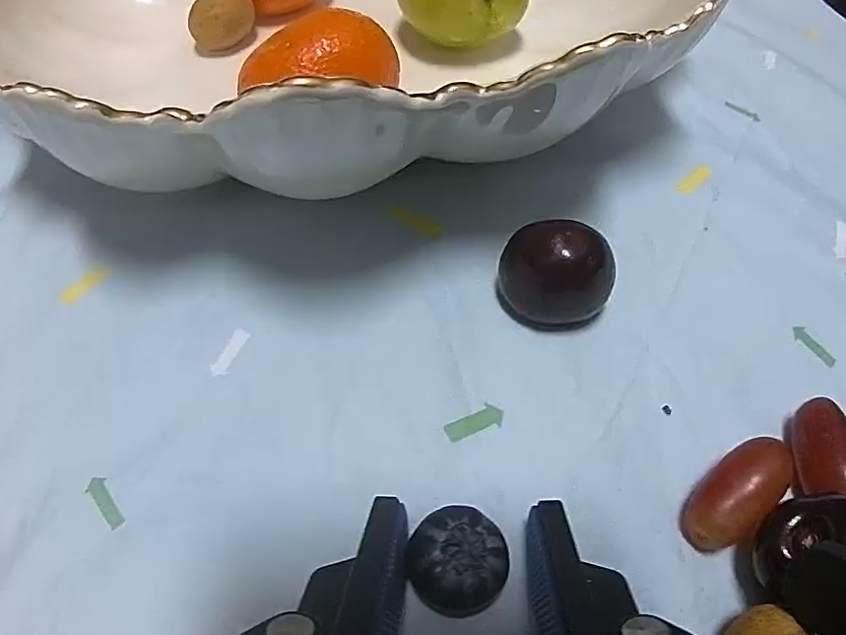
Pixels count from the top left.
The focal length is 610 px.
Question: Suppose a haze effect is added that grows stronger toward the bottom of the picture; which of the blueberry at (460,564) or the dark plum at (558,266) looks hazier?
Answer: the blueberry

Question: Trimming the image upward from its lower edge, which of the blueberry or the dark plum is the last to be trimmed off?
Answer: the dark plum

